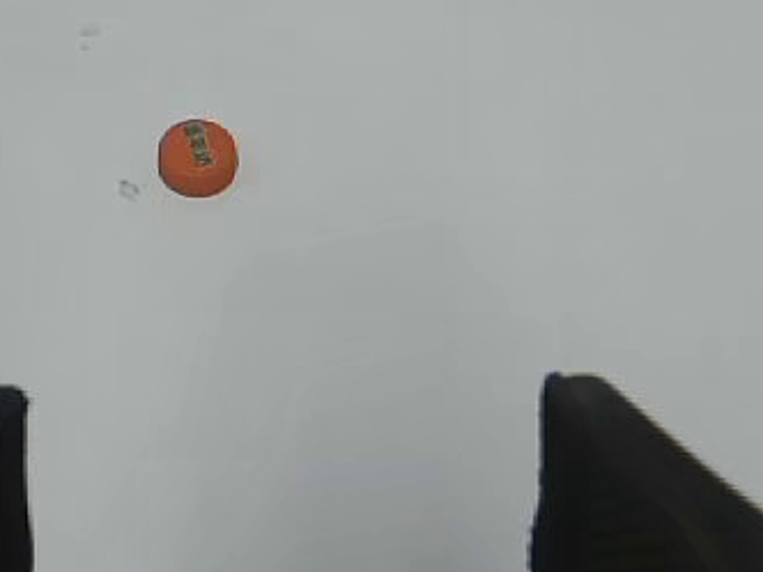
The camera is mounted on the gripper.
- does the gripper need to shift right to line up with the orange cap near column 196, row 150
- no
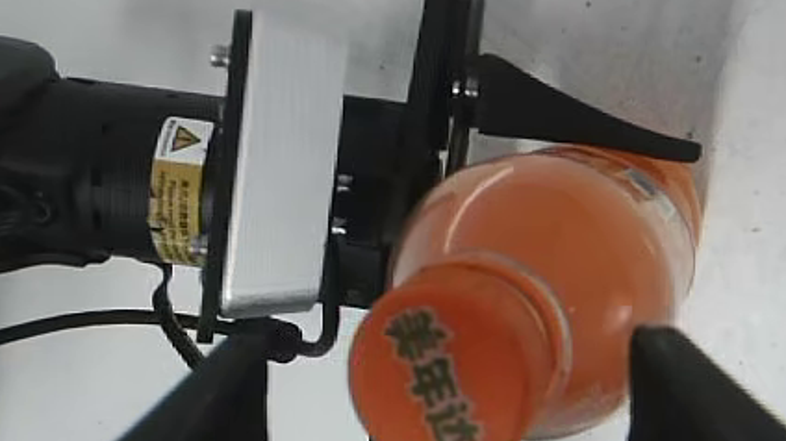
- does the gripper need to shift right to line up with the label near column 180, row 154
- no
